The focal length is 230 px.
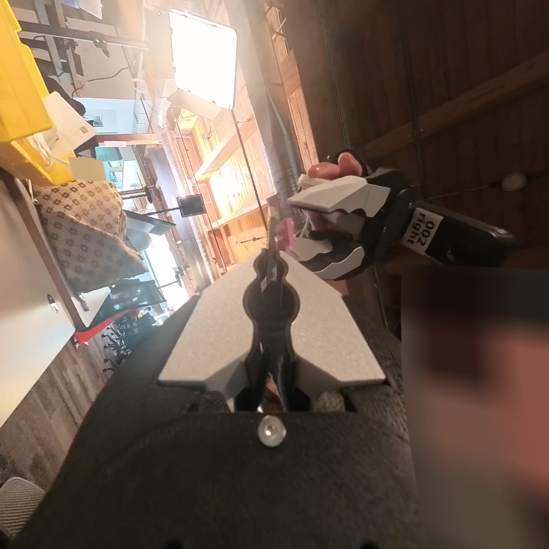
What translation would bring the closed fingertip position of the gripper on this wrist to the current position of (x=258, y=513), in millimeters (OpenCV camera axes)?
(-3, 56, -113)

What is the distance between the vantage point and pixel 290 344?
0.074 m

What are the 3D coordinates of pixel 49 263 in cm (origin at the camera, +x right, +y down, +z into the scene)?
(-43.4, -2.1, 44.5)

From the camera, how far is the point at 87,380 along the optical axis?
9.260 ft

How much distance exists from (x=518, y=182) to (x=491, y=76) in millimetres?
829

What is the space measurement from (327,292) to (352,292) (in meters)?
2.862

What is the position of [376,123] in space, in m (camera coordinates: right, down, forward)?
(1.082, -1.604, 2.445)

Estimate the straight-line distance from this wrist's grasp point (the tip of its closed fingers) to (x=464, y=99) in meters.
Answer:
2.399

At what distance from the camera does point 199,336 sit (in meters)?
0.077

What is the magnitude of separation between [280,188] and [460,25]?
6.146 feet

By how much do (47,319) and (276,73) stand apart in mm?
3077

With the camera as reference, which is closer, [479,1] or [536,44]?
[536,44]

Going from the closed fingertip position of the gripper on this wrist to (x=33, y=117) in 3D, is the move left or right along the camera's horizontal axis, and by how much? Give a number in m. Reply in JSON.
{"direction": "left", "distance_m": 0.322}

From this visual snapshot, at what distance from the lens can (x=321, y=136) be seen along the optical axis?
244.2cm

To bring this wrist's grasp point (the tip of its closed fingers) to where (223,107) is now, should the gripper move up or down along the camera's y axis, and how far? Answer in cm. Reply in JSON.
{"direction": "up", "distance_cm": 59.7}

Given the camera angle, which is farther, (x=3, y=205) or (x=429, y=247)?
(x=3, y=205)

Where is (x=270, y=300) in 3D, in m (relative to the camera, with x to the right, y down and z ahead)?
(-0.002, 0.015, 0.136)

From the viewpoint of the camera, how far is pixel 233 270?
111 mm

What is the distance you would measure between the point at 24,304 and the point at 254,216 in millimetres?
4724

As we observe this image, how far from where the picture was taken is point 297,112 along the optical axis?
10.499ft

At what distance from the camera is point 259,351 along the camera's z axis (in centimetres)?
7.9

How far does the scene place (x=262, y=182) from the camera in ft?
14.118

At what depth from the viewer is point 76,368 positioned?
262.1 cm

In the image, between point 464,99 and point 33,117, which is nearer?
point 33,117

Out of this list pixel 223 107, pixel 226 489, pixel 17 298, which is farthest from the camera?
pixel 223 107

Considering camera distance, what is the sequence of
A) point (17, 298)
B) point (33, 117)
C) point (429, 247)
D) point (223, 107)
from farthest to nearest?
point (223, 107), point (33, 117), point (17, 298), point (429, 247)
